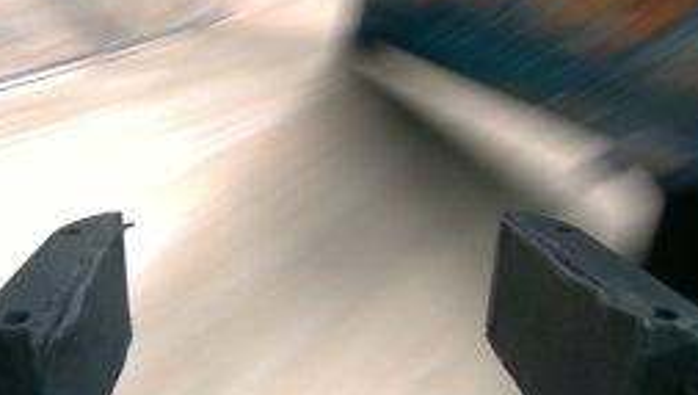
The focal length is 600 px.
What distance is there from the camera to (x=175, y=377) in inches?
7.38

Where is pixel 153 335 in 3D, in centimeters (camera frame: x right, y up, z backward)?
(-6.5, -4.6, -19.1)

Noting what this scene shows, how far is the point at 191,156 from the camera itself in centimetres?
25.1

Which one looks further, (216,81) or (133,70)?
(216,81)

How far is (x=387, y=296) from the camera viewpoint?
271mm

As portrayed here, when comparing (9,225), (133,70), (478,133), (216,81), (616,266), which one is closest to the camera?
(616,266)

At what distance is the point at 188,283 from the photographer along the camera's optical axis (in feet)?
0.697

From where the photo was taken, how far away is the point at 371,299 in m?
0.264

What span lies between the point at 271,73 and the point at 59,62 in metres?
0.119

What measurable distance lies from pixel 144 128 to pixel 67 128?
0.110ft

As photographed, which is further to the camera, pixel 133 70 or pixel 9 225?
pixel 133 70

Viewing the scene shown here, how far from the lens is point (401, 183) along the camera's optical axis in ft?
1.095

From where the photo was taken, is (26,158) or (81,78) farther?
(81,78)

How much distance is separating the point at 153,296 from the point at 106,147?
6.6 cm

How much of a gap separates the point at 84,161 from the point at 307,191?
10.5cm

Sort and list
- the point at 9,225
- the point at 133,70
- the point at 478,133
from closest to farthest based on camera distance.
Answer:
the point at 9,225 < the point at 133,70 < the point at 478,133

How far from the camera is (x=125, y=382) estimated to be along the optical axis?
17.6 cm

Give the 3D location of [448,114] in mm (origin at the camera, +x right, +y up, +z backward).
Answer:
(65, 56, -422)

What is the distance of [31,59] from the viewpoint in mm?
227

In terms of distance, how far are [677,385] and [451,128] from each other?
13.71 inches

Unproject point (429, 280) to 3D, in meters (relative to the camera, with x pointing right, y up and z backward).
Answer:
(0.037, -0.040, -0.296)

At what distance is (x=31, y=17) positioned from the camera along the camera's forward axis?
241mm
